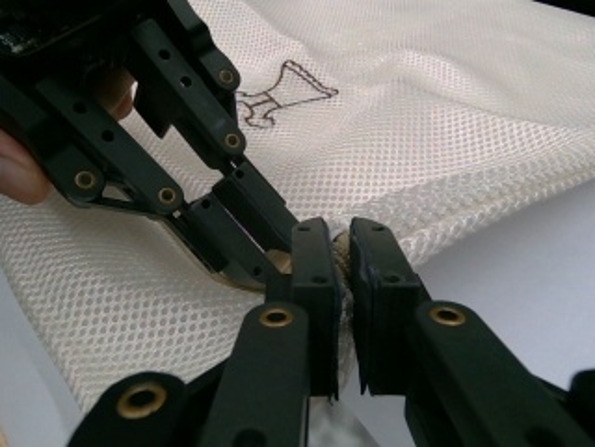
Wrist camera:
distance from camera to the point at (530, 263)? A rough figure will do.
approximately 21 centimetres

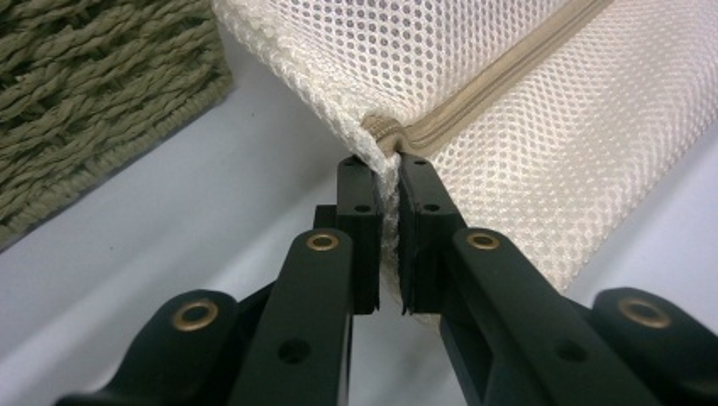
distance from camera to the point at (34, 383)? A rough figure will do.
approximately 10 centimetres

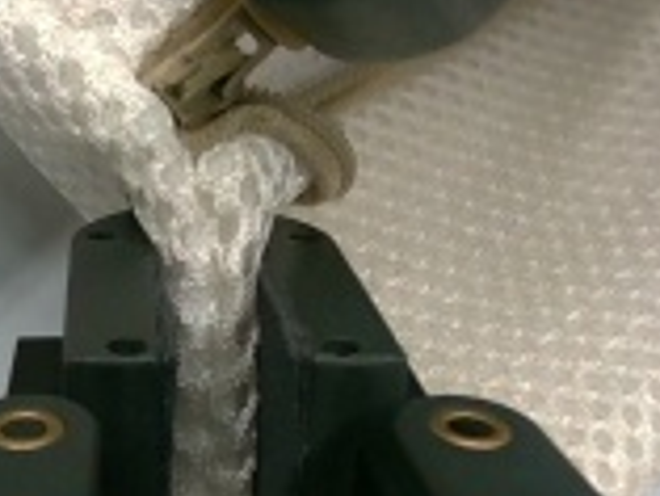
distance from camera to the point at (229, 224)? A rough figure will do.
approximately 8 centimetres

